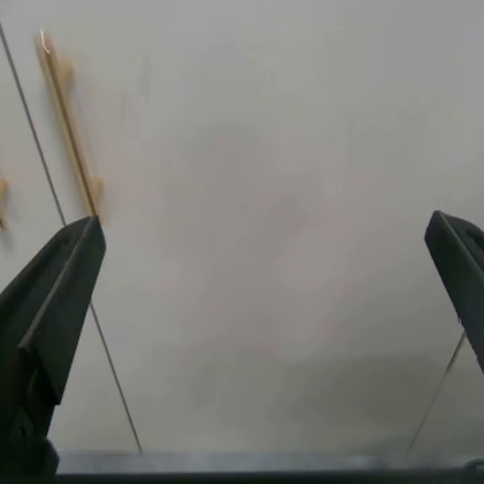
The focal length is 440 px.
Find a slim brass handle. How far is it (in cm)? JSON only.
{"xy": [55, 66], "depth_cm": 27.0}
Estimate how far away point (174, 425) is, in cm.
60.5
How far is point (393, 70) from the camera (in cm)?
27.7
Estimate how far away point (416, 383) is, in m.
0.53
